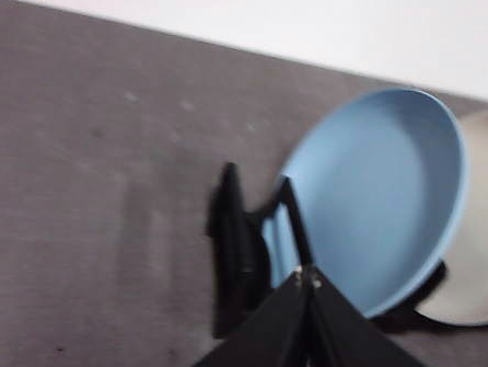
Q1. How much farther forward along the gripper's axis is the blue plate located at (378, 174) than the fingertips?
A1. 0.277 m.

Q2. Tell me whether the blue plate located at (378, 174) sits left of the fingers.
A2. No.

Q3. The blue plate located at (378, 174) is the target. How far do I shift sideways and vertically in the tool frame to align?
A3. 0.060 m right, 0.067 m down.

